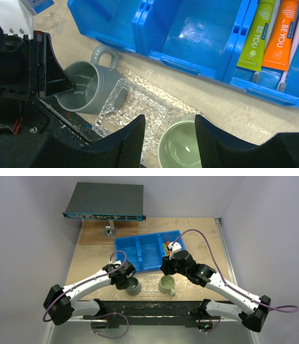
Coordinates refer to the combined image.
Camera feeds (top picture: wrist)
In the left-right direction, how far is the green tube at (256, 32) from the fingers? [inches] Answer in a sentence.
The lateral move that lines the hand up with the green tube at (256, 32) is 6.3 in right.
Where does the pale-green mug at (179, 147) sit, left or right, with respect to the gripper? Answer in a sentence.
To reach the pale-green mug at (179, 147), the hand has to go right.
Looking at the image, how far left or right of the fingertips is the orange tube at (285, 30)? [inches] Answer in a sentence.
The side offset from the fingertips to the orange tube at (285, 30) works out to 8.2 in right.
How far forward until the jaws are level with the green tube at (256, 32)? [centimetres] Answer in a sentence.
The gripper's remaining advance to be level with the green tube at (256, 32) is 20.3 cm.
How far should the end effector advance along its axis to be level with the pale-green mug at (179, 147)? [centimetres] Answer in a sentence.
The approach-axis offset between the TCP and the pale-green mug at (179, 147) is 5.8 cm.
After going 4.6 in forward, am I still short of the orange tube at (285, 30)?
yes
